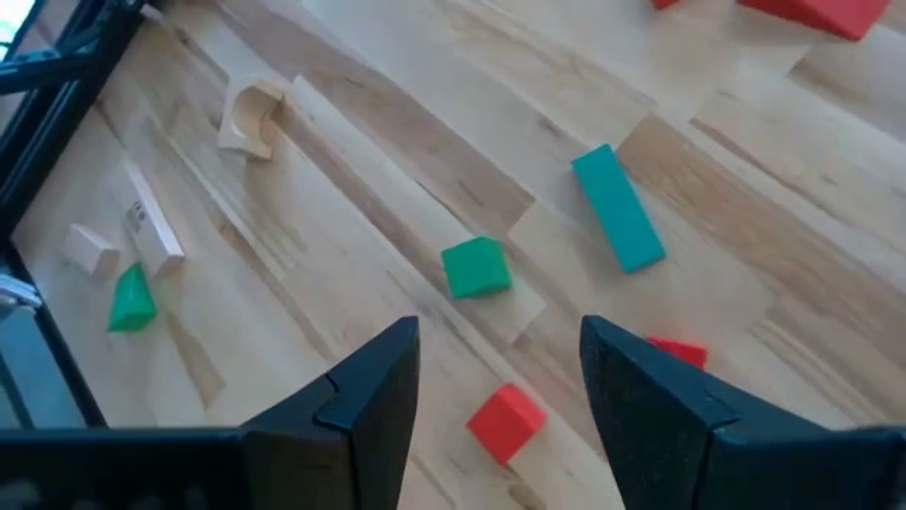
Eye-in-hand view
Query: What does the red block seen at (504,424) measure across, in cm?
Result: 3.8
